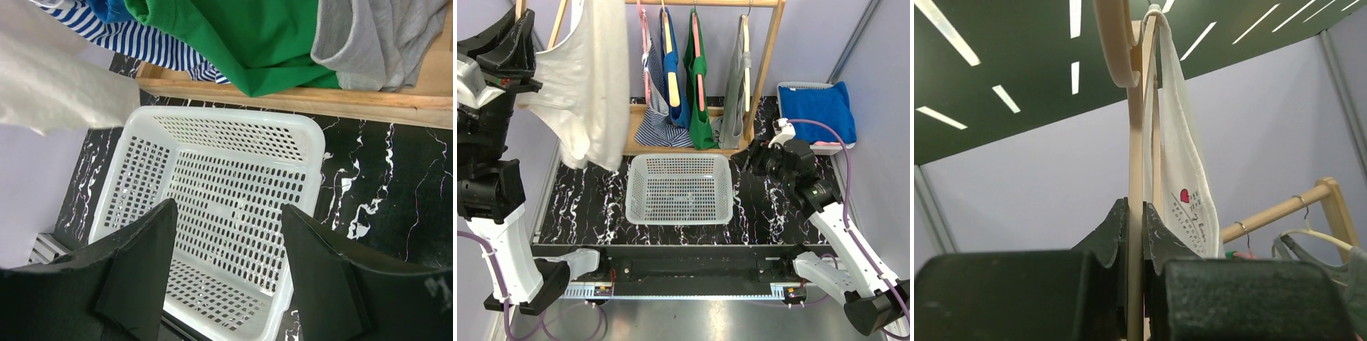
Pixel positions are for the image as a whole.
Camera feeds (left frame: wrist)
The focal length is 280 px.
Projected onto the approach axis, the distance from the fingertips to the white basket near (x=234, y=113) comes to 0.209 meters.
